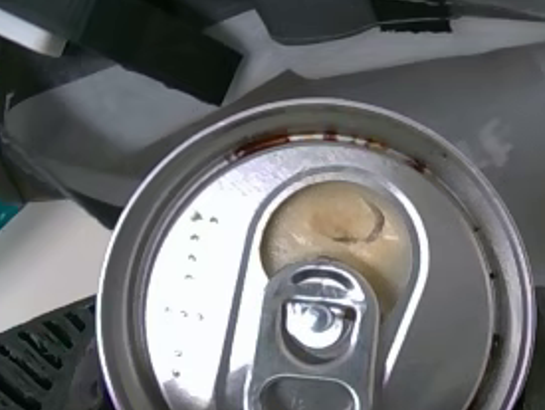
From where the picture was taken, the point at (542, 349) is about 96 mm away.
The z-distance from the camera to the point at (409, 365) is 96 mm.
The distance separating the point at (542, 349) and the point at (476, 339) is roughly 9 mm.
